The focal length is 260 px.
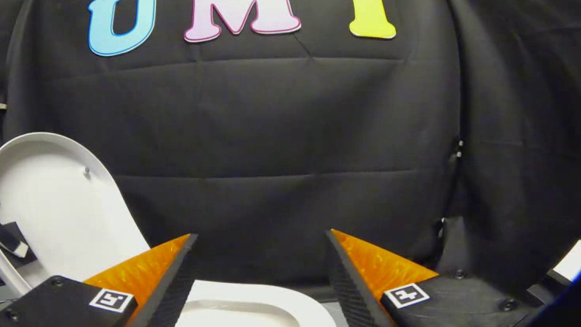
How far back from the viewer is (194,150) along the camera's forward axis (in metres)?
0.720

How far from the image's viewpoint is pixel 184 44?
65.5 cm

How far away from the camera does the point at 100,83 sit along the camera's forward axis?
0.641 m

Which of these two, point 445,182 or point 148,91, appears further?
point 445,182

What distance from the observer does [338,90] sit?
73.2 centimetres

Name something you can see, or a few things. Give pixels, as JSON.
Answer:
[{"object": "white oval plastic toilet lid", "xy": [65, 209]}]

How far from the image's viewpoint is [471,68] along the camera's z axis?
67.9 centimetres

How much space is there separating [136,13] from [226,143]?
60.9 cm

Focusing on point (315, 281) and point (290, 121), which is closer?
point (290, 121)

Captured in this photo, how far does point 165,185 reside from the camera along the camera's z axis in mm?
731

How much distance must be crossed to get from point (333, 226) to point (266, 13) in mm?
800

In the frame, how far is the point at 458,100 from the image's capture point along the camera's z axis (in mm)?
772

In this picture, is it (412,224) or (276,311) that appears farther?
(412,224)

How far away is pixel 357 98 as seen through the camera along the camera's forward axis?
742 millimetres

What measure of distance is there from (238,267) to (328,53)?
2.780 feet

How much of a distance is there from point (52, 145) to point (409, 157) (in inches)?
37.74

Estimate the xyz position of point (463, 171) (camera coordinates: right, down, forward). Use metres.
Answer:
(0.635, 0.055, 0.791)

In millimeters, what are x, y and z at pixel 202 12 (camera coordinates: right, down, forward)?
(-266, -538, 639)
